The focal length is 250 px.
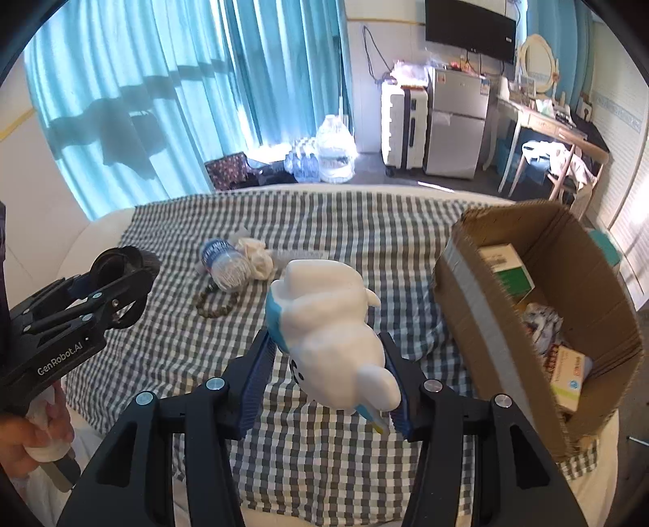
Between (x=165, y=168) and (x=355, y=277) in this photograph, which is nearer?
(x=355, y=277)

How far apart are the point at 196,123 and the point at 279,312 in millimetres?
1797

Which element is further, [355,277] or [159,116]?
[159,116]

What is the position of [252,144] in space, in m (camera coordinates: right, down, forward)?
(-0.648, -1.161, 1.989)

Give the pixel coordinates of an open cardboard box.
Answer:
[576,251]

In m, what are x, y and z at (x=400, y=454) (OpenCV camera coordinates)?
(0.090, 0.214, 0.227)

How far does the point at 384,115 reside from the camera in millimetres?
1429

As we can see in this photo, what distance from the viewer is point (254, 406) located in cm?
8.1

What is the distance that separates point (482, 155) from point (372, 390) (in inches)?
89.40

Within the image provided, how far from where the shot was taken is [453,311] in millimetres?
270

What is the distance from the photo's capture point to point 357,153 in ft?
6.262

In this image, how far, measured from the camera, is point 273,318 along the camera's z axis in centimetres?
9.5

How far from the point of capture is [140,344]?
0.349 meters

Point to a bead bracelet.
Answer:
(217,306)

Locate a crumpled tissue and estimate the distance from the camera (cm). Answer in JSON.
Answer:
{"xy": [257, 253], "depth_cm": 38.3}

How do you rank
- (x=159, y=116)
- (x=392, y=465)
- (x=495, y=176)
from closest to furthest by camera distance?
(x=392, y=465)
(x=159, y=116)
(x=495, y=176)

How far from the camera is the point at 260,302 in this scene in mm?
382

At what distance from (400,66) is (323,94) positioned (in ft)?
2.282

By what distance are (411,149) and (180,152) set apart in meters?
1.452

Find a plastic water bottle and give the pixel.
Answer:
[225,263]

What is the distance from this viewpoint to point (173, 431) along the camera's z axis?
0.197 ft
